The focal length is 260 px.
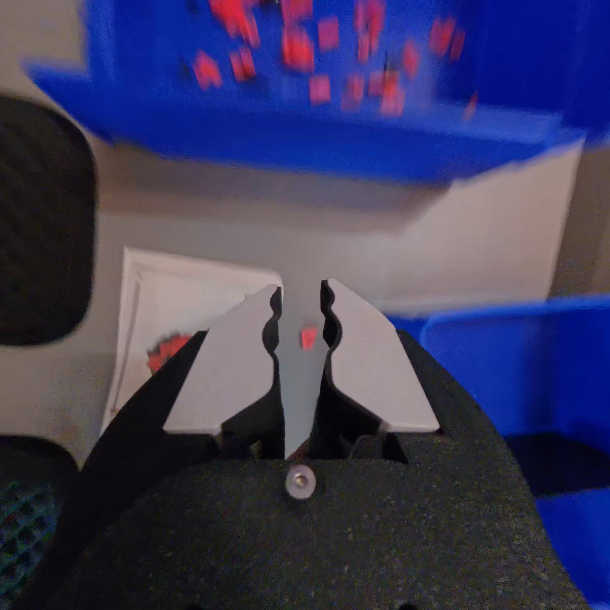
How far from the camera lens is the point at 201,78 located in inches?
7.93

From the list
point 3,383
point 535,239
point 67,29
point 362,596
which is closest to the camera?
point 362,596

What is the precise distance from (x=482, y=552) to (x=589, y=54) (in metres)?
0.238

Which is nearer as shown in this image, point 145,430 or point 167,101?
point 145,430

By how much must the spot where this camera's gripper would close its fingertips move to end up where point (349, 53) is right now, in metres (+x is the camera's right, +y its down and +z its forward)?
(0.037, -0.194, 0.063)

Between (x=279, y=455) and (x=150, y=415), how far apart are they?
0.213m

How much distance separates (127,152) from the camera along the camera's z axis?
207 mm

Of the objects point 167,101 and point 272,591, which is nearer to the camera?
point 272,591

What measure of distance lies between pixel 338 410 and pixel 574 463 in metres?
0.284

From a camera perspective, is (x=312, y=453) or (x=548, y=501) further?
(x=548, y=501)

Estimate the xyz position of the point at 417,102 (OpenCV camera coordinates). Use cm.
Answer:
(9.5, -17.1, 21.6)

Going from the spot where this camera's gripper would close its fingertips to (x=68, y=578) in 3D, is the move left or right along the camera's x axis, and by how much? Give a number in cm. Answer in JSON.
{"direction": "left", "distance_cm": 3.5}

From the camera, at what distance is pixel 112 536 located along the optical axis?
43 mm

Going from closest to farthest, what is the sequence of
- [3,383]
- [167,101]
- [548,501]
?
[167,101] → [3,383] → [548,501]

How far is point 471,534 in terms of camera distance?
4.3cm

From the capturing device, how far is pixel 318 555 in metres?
0.041

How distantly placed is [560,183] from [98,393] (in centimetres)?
47.2

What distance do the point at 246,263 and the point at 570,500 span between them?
1.305 feet

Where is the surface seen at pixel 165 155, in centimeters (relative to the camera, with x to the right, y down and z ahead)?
(-11.1, -11.9, 20.3)

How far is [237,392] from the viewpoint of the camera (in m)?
0.071

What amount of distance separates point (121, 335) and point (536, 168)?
409mm

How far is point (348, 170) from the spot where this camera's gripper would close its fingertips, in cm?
12.3

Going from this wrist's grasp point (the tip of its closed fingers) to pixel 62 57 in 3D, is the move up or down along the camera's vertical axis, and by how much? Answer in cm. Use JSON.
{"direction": "up", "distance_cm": 17.9}

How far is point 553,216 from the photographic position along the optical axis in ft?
0.823

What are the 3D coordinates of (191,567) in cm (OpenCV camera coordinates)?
(-1.8, 4.1, 4.0)

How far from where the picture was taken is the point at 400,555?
4.1 cm

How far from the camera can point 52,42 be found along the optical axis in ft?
0.632
